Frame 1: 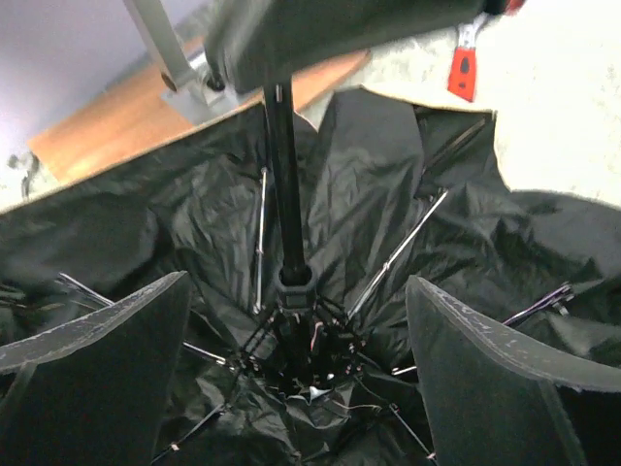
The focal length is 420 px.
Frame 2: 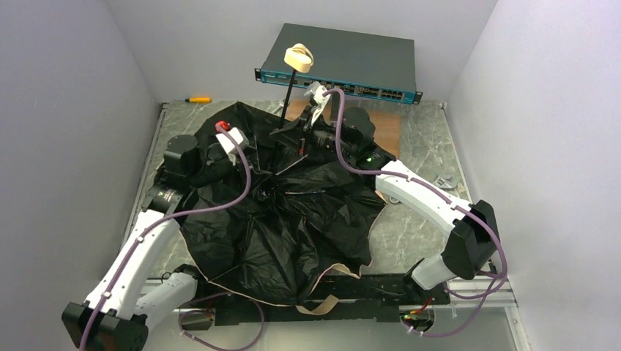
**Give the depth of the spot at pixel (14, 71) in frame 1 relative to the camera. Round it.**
20 in

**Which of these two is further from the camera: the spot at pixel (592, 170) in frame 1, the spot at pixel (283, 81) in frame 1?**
the spot at pixel (592, 170) in frame 1

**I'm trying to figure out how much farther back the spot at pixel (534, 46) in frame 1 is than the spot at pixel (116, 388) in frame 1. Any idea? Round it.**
21 in

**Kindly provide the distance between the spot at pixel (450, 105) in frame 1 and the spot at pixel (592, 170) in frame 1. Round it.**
8 in

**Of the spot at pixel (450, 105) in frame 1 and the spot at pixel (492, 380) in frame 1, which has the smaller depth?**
the spot at pixel (492, 380) in frame 1

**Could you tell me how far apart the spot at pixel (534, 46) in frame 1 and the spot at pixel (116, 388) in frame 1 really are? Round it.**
28 in

